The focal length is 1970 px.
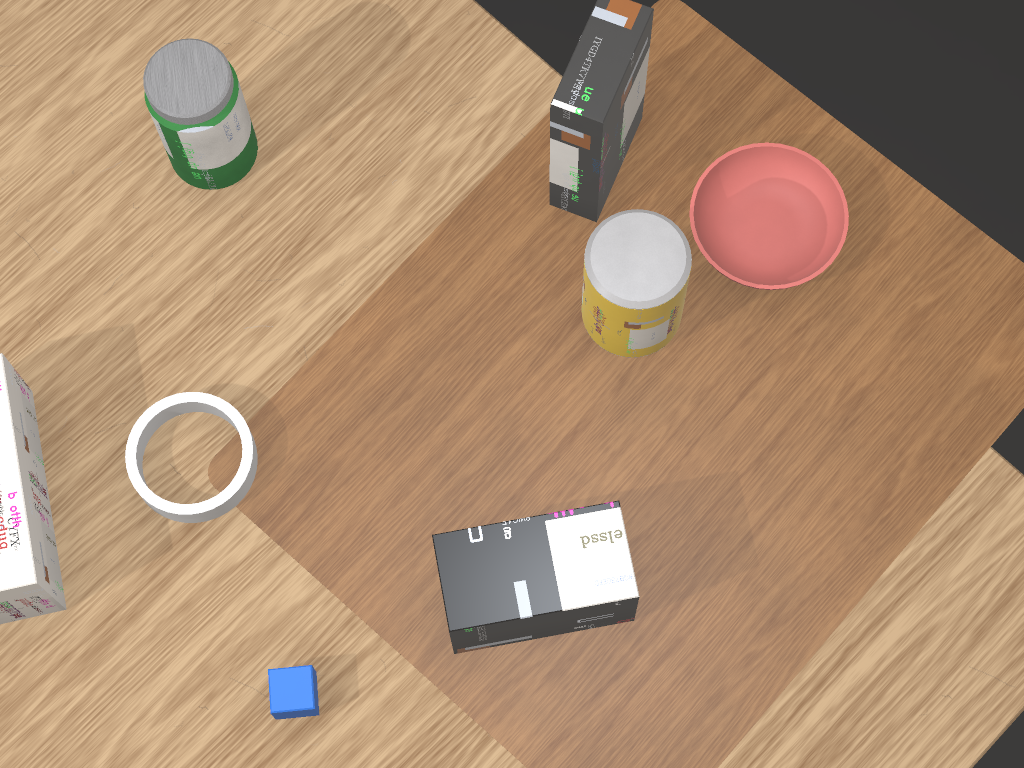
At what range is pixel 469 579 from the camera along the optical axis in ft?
4.32

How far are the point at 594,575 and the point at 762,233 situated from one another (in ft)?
1.04

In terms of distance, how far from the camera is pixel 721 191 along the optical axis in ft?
4.85

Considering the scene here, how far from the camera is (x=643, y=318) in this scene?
1.37 metres

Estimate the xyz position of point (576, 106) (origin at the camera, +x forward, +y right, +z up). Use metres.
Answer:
(1.326, 0.043, 0.187)

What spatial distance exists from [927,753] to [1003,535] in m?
0.17

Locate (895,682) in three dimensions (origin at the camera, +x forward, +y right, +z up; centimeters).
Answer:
(137.3, 26.7, -20.8)

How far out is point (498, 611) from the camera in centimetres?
131.1

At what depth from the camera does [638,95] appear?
1.44 metres

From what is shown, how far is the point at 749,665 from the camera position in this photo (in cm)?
137.8

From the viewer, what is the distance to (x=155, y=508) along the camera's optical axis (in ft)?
4.60

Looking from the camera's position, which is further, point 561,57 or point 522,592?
point 561,57

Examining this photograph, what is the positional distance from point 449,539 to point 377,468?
0.12m

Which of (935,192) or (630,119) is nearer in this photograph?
(630,119)

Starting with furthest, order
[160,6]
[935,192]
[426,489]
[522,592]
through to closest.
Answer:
[935,192] → [160,6] → [426,489] → [522,592]

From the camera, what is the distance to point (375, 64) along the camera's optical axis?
60.22 inches

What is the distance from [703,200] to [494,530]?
31.5cm
